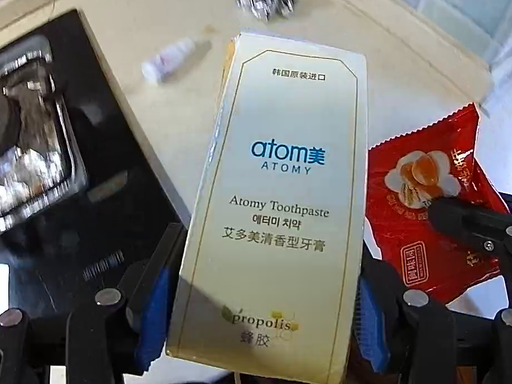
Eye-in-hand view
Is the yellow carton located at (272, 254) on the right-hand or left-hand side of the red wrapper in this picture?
left
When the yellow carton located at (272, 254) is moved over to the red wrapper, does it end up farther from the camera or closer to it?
farther
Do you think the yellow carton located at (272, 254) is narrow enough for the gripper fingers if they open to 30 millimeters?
no
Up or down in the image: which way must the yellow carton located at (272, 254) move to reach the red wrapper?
up
